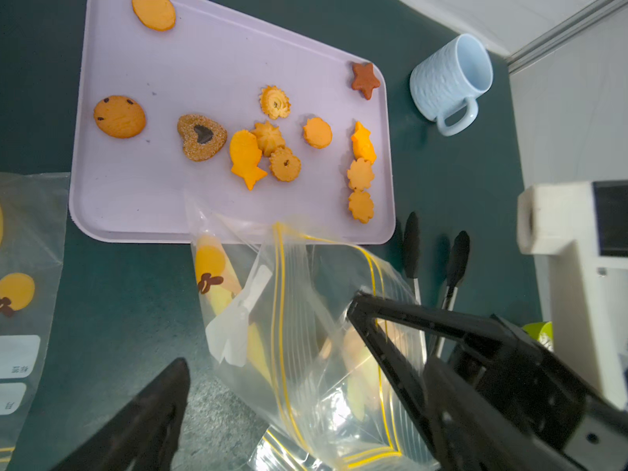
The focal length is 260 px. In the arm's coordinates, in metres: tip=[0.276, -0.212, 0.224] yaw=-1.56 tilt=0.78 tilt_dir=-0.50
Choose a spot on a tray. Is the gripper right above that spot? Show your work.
Tray: pixel (200, 67)
Going straight down, the gripper lands at: (219, 314)
Gap right in the picture: about -0.036 m
Gap up in the picture: about 0.260 m
Picture right, in the arm's axes = (cos(yaw), sin(yaw)) = (cos(-1.56), sin(-1.56)) = (0.011, -1.000)
Picture up, in the arm's axes = (-sin(yaw), cos(yaw)) = (1.000, 0.011)
Move = gap right * picture right + gap up * picture up = -0.036 * (0.011, -1.000) + 0.260 * (1.000, 0.011) = (0.260, 0.039) m
New position = tip + move = (0.276, -0.212) + (0.260, 0.039) = (0.536, -0.173) m
Distance to move = sqrt(0.260^2 + 0.039^2) = 0.263 m
Lined up (within 0.02 m)? 0.263 >= 0.02, so no
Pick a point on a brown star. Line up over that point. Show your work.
Brown star: pixel (365, 81)
Going straight down, the gripper lands at: (219, 314)
Gap right in the picture: about 0.189 m
Gap up in the picture: about 0.306 m
Picture right, in the arm's axes = (cos(yaw), sin(yaw)) = (cos(-1.56), sin(-1.56)) = (0.011, -1.000)
Picture up, in the arm's axes = (-sin(yaw), cos(yaw)) = (1.000, 0.011)
Move = gap right * picture right + gap up * picture up = 0.189 * (0.011, -1.000) + 0.306 * (1.000, 0.011) = (0.308, -0.186) m
New position = tip + move = (0.276, -0.212) + (0.308, -0.186) = (0.584, -0.398) m
Distance to move = sqrt(0.308^2 + (-0.186)^2) = 0.360 m
Already lined up (within 0.02 m)? 0.360 >= 0.02, so no
